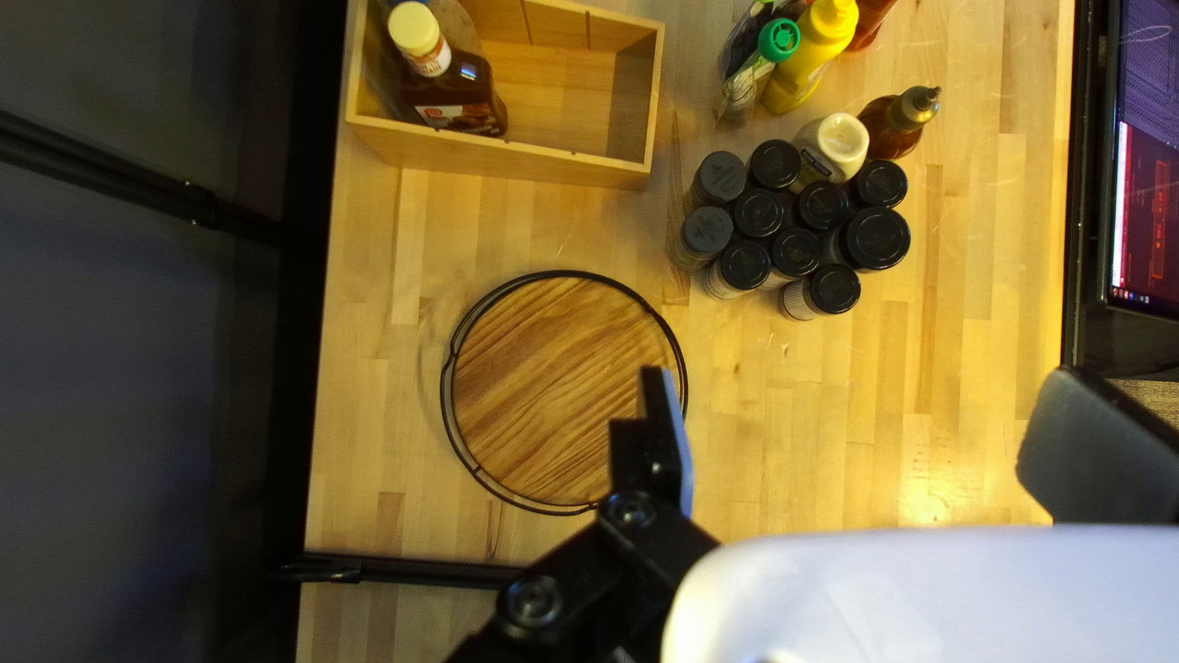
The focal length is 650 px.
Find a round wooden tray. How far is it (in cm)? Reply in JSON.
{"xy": [554, 341], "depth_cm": 64.8}
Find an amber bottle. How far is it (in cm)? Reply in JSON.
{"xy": [894, 116], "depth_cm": 53.7}
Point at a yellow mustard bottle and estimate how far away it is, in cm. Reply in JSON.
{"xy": [788, 88], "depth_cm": 62.1}
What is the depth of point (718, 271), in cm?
56.7
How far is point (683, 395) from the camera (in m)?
0.655
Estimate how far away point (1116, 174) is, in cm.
65.0
